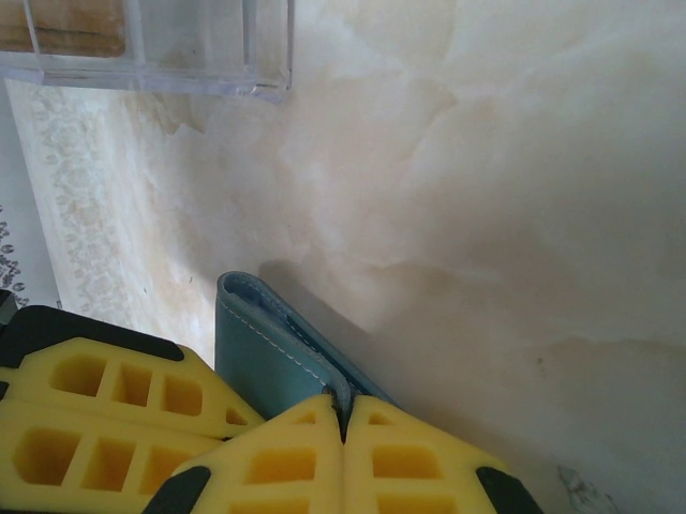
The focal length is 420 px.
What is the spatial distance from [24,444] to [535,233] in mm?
100

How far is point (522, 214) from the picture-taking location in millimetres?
63

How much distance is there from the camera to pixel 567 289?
0.199ft

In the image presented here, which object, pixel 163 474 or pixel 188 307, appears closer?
pixel 163 474

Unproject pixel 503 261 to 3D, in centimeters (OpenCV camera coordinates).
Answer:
(2.6, 0.0, 6.8)

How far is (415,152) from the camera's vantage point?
0.247 ft

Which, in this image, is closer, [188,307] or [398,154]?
[398,154]

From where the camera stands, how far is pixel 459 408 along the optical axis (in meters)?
0.082

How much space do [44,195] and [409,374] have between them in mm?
530

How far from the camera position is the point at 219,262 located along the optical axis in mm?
152

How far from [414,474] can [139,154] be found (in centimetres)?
17.8

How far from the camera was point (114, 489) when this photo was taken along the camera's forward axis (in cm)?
9.2

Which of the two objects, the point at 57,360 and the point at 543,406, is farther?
the point at 57,360

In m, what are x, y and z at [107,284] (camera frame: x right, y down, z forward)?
(-0.177, 0.017, 0.316)

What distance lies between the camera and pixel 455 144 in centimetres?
6.9

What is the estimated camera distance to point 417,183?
0.252 feet

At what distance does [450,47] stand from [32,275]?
73.2 cm

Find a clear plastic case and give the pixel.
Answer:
(193, 64)
